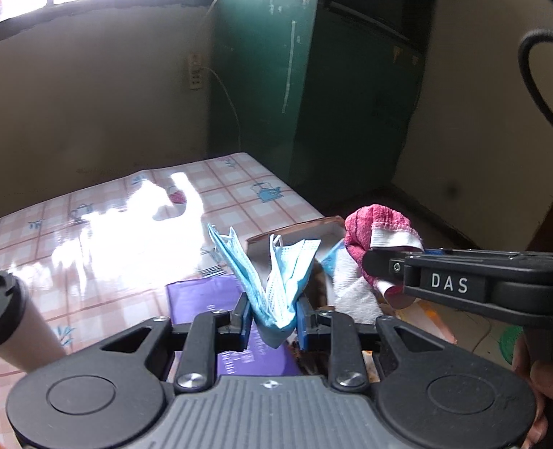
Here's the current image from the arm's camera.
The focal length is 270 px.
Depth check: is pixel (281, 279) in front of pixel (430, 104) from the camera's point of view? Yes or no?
Yes
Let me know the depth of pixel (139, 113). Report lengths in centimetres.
95.7 cm
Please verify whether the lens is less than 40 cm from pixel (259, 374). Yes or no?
Yes
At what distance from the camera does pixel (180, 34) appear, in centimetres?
85.9 cm
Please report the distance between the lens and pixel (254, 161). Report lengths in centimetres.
64.1 cm
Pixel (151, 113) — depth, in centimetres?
99.2 cm
